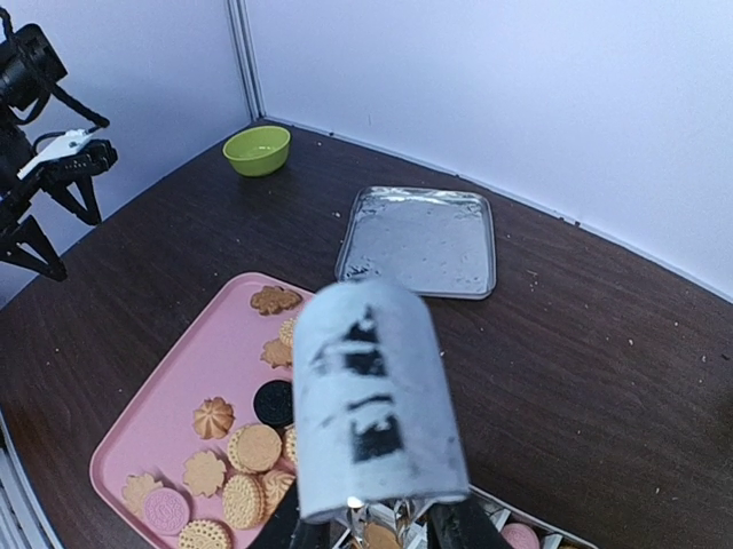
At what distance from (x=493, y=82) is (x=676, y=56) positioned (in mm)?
255

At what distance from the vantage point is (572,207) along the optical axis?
1.724ft

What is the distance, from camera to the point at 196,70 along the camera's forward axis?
646 millimetres

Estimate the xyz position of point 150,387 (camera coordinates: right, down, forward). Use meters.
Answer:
(-0.232, 0.121, 0.350)

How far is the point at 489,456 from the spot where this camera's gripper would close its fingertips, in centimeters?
26.0

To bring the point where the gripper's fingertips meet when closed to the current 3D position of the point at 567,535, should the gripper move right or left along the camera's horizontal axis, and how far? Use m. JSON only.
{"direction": "right", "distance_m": 0.137}

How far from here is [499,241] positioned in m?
0.488

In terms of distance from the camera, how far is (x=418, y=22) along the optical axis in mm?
481

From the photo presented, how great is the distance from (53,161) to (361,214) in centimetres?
38.4

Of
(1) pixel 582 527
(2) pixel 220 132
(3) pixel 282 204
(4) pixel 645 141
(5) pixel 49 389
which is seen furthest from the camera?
(2) pixel 220 132

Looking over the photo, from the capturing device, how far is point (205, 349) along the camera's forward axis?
38.8 cm

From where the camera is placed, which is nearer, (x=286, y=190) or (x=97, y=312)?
(x=97, y=312)

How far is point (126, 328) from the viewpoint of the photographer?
411 mm

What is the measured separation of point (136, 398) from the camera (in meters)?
0.336

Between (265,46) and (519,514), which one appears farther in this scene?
(265,46)

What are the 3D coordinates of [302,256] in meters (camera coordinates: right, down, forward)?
(-0.087, -0.019, 0.483)

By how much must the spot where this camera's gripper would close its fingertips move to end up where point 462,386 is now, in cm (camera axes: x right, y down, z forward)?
(8.4, 5.5, 26.4)

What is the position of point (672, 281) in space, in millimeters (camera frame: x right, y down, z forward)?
(418, 14, 429)

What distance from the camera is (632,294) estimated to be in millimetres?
418

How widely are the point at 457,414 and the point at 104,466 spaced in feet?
1.163

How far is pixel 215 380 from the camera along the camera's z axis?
36.3 centimetres

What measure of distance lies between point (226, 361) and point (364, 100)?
1.606 feet

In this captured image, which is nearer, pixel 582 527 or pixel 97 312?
pixel 582 527

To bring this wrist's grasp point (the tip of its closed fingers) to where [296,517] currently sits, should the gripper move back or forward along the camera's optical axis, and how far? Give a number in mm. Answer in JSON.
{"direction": "back", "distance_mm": 27}

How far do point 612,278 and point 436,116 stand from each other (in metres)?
0.355

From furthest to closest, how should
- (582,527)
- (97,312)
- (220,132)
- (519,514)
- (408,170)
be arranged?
(220,132)
(408,170)
(97,312)
(582,527)
(519,514)

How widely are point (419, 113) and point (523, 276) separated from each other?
1.031ft
